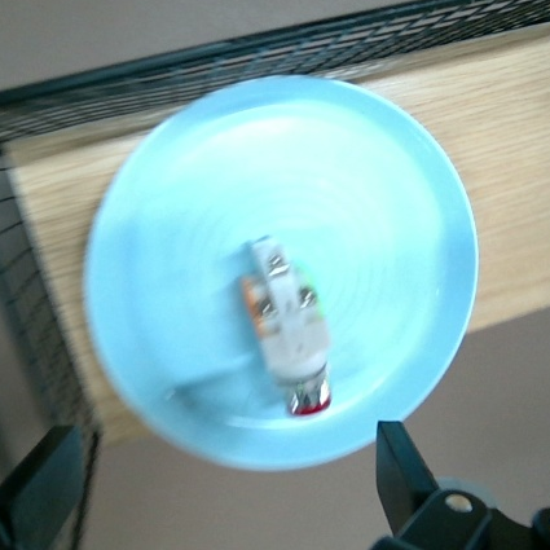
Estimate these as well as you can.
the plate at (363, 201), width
Probably around 7.3 inches.
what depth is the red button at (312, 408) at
About 9.0 inches from the camera.
